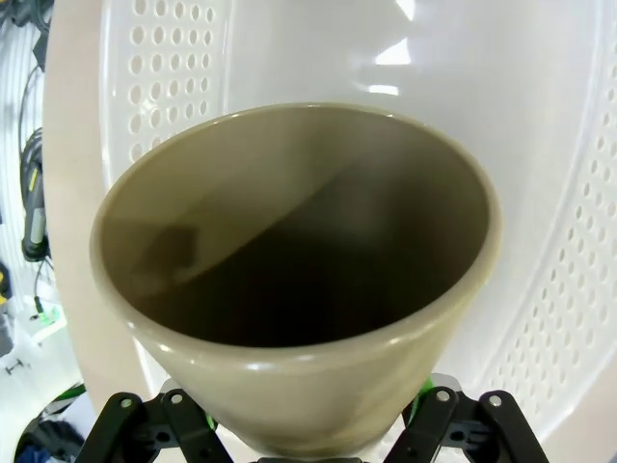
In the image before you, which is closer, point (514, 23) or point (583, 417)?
point (514, 23)

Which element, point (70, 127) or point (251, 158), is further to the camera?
point (70, 127)

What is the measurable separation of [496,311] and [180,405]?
0.18 m

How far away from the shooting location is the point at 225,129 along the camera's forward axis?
0.10 metres

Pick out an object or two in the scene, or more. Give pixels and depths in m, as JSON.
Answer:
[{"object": "cup", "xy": [298, 290], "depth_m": 0.133}, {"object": "basket", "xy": [549, 146], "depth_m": 0.148}]

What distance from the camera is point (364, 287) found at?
126 millimetres

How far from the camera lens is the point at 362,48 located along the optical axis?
158 mm

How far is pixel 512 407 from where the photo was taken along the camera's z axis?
8.2cm

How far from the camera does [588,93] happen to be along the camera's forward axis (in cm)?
13.1

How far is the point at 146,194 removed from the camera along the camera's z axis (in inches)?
3.29

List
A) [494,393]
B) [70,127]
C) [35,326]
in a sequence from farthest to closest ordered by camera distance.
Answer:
1. [35,326]
2. [70,127]
3. [494,393]

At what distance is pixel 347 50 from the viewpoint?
0.16 metres

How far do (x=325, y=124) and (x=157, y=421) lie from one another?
10.0 centimetres

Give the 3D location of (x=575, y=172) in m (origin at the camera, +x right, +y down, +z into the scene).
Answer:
(0.143, -0.039, 0.148)

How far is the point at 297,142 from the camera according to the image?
101mm

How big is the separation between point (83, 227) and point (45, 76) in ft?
0.45

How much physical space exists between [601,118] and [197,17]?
0.21 metres

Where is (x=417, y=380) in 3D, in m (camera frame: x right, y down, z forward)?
(0.024, 0.030, 0.071)
